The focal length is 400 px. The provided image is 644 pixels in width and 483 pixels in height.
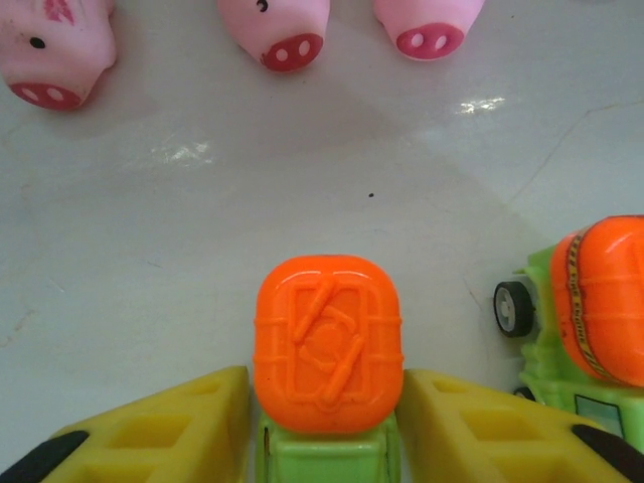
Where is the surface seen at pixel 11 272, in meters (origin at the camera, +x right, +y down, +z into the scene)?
(-0.083, 0.008, 0.105)

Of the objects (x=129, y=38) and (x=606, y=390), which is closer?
(x=606, y=390)

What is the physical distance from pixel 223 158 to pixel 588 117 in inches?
4.06

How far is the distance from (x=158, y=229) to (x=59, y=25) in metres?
0.056

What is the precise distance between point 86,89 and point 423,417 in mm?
119

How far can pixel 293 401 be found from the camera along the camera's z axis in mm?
63

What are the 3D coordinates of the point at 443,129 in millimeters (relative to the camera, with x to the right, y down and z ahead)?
(34, -31, 111)

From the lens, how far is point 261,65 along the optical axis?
11.8 centimetres

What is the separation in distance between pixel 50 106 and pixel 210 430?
10.2 centimetres

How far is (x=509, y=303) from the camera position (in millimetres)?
90

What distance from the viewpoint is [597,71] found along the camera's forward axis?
11.4 centimetres

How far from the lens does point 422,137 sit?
110 mm

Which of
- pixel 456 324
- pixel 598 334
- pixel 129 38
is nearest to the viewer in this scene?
pixel 598 334

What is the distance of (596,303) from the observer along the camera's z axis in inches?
2.61

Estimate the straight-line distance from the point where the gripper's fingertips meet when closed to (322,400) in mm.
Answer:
33

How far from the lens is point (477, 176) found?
107mm

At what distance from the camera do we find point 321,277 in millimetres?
67

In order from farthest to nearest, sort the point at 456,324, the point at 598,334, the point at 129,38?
the point at 129,38
the point at 456,324
the point at 598,334

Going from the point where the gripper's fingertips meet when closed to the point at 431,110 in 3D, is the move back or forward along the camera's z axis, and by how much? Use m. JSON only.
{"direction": "forward", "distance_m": 0.019}

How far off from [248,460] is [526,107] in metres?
0.117

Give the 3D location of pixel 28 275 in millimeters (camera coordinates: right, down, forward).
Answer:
(-78, 9, 104)

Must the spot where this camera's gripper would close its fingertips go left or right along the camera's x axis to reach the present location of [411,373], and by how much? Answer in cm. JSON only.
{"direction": "right", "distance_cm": 1.8}

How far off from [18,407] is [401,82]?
0.434ft

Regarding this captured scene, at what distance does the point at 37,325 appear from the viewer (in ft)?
0.331

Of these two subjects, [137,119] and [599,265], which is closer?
[599,265]

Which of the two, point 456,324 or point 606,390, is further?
point 456,324

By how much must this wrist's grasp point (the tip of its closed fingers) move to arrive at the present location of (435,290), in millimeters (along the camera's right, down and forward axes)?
(27, -22, 6)
